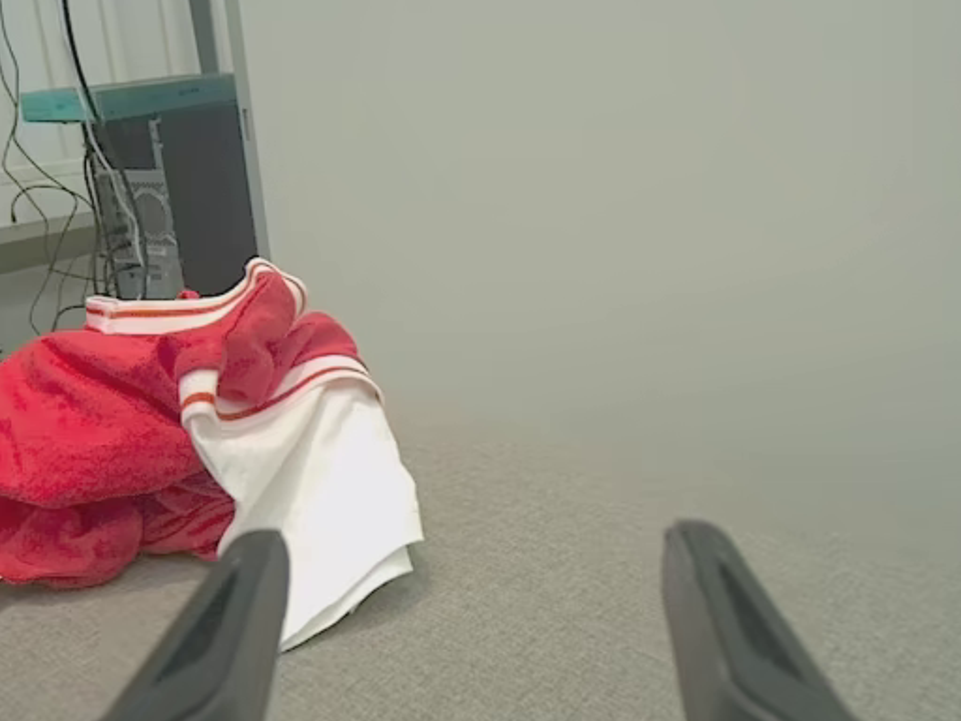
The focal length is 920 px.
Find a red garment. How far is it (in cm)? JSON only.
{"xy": [40, 468], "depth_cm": 35.1}
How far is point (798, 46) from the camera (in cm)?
62.7
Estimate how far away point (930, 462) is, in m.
0.662
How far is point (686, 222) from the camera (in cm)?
72.5
